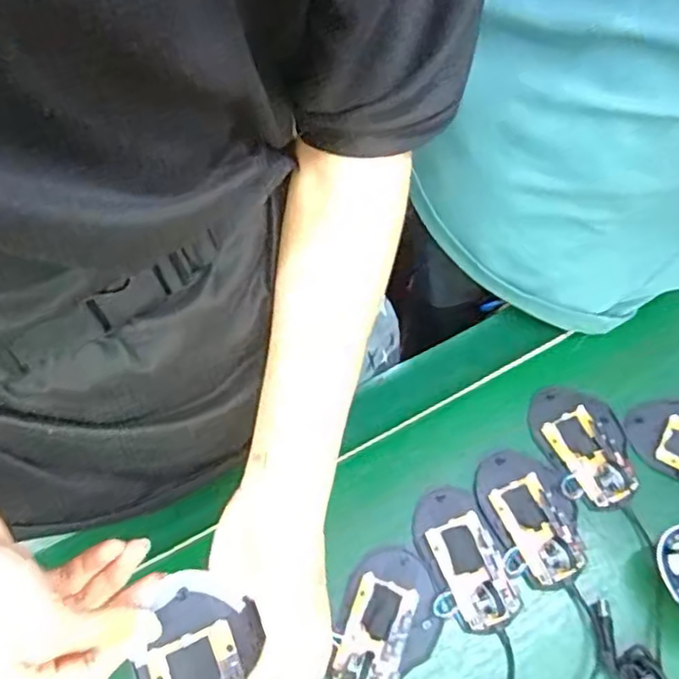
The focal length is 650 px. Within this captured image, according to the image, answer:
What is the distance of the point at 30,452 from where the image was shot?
364mm

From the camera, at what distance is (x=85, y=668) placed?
1.105ft

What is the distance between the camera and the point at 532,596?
49.9 centimetres

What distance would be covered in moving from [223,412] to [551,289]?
1.032ft

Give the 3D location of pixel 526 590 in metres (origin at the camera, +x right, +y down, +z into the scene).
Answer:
(0.143, 0.192, 0.500)

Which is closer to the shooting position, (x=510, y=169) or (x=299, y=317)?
(x=299, y=317)

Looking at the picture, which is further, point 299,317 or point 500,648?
point 500,648

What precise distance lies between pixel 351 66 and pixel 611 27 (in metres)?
0.203

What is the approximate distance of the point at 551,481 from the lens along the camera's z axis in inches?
21.28

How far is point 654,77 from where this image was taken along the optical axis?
1.294 ft

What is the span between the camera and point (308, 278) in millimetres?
381

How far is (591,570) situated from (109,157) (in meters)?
0.450

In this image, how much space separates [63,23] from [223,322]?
19.1cm

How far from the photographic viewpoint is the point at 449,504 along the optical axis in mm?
533

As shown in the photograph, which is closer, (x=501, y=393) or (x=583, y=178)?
(x=583, y=178)

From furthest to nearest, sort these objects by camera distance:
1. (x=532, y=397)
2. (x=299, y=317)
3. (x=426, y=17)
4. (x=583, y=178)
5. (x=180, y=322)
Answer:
1. (x=532, y=397)
2. (x=583, y=178)
3. (x=299, y=317)
4. (x=180, y=322)
5. (x=426, y=17)

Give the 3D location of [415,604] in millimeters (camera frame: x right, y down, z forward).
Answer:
(57, 199, 491)

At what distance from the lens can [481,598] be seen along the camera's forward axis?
486 mm

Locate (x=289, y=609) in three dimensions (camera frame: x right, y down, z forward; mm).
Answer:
(-27, 144, 347)

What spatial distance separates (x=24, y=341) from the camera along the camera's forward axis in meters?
0.318

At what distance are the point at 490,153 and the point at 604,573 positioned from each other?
0.332 metres

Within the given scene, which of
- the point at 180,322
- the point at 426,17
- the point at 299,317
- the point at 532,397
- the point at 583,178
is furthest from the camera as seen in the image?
the point at 532,397

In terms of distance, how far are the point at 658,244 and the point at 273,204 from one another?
31.1 centimetres
